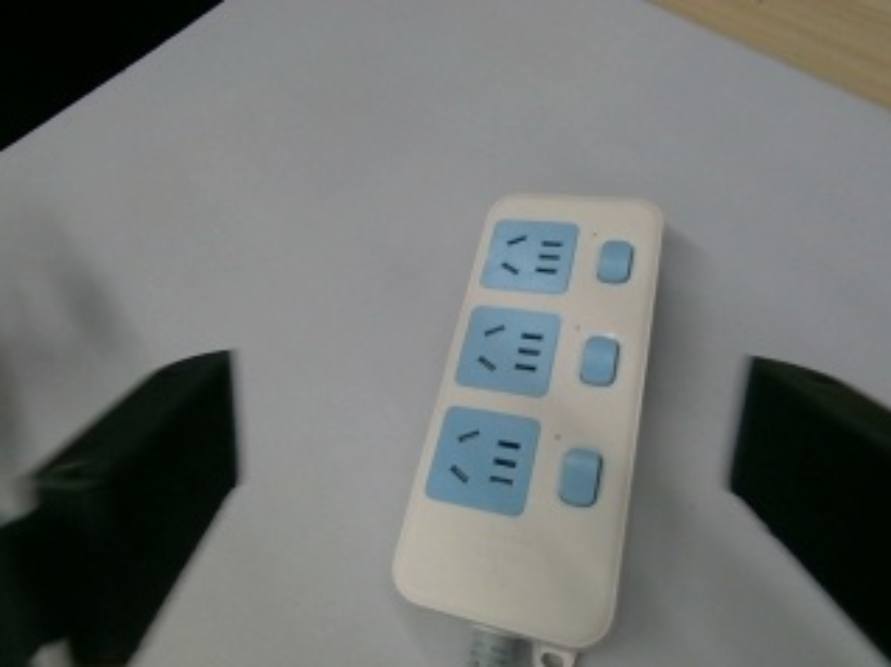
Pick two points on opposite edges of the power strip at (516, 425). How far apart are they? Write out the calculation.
Actual size ≈ 6.8 cm
Endpoints: (435, 414), (635, 442)
Apparent size = √((635 - 435)² + (442 - 414)²) = 202 px
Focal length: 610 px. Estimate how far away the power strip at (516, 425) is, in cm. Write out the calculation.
Depth = focal length · actual size / apparent size = 610 · 6.8 / 202 = 20.5 cm
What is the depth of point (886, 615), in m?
0.067
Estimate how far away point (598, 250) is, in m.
0.236
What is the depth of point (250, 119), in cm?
38.0
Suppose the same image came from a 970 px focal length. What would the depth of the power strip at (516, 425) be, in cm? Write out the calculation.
Depth = focal length · actual size / apparent size = 970 · 6.8 / 202 = 32.7 cm
